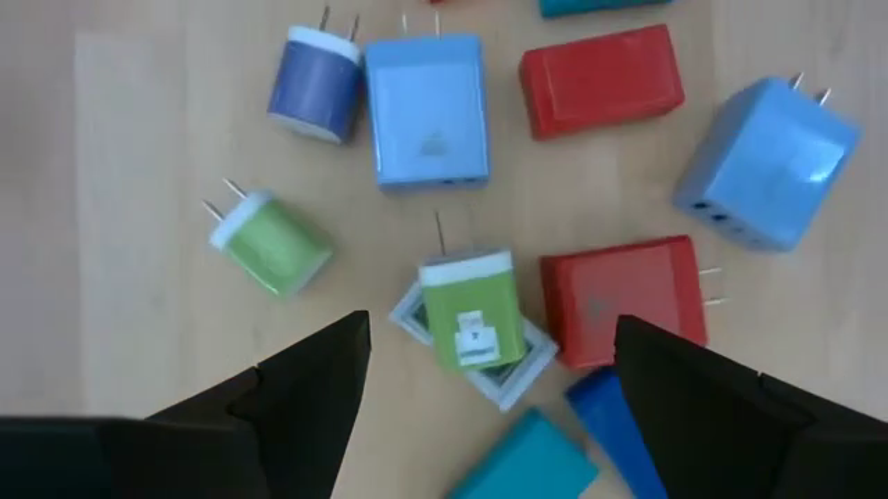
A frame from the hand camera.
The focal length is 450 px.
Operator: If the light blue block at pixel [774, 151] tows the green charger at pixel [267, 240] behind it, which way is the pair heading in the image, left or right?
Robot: Right
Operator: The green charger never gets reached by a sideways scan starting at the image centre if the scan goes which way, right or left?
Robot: Right
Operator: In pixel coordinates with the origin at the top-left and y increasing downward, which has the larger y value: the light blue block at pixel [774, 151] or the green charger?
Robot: The green charger
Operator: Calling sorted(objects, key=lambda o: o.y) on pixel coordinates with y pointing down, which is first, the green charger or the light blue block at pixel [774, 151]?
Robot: The light blue block
